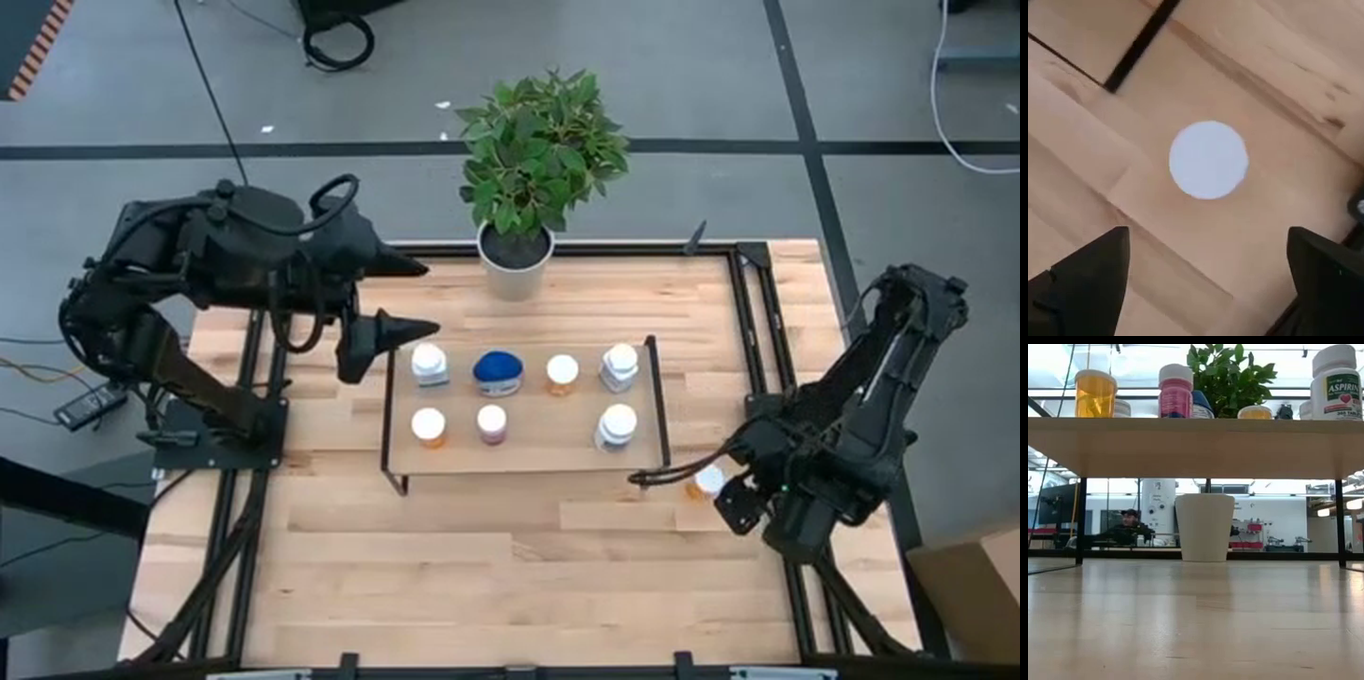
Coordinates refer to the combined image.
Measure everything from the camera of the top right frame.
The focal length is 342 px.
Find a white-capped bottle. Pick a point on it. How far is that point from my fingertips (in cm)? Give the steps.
Where the fingertips would meet: pixel (1211, 239), depth ≈ 10.9 cm
White-capped bottle: pixel (1207, 159), depth ≈ 19.3 cm
Forward = object depth − fingertip depth = 19.3 − 10.9 = 8.4 cm
Right of the fingertips ≈ 0.6 cm
Down from the fingertips ≈ -3.1 cm
Straight-line distance = √(forward² + right² + down²) = √(8.4² + 0.6² + (-3.1)²) = 9.0 cm
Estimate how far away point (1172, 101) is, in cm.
25.7
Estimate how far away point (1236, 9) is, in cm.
25.0
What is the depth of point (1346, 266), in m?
0.076
